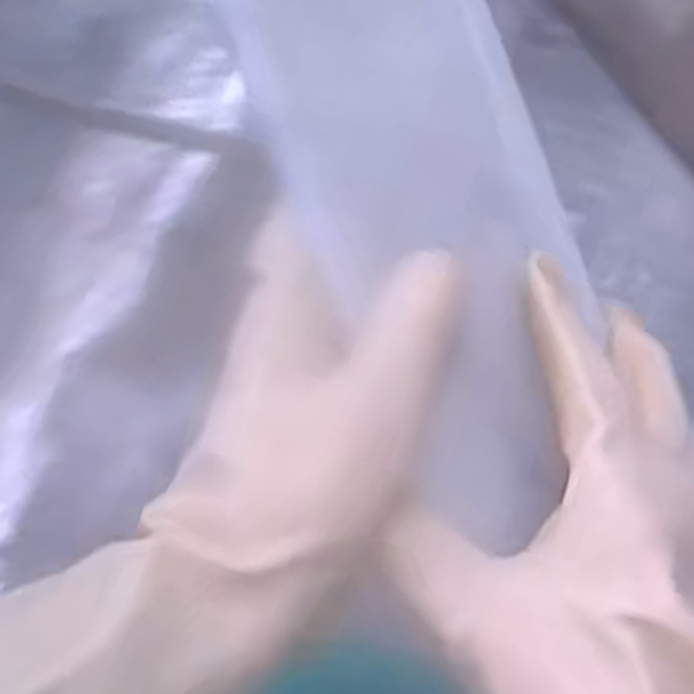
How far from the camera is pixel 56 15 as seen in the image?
138.0cm

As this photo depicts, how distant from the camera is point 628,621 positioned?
0.358m

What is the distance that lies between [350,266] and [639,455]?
103 millimetres

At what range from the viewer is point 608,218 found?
53.49 inches

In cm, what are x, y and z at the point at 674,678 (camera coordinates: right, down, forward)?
(8.9, 8.9, 35.8)

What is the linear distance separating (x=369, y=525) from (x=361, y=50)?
0.155 m

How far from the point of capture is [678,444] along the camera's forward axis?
410 mm

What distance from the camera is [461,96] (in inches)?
17.05

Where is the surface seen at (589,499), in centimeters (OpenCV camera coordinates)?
(7.0, 4.3, 37.5)

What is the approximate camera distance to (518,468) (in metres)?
0.412

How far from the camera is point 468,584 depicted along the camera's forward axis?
1.234 feet

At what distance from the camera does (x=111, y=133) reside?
1399 millimetres

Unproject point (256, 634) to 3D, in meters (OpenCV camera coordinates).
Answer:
(-0.024, 0.076, 0.351)

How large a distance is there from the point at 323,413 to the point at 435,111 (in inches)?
4.81

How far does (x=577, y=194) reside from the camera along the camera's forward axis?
1.366 meters

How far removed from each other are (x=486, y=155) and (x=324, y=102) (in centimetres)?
6.1

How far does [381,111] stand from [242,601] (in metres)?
0.164

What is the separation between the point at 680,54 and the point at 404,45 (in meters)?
0.801
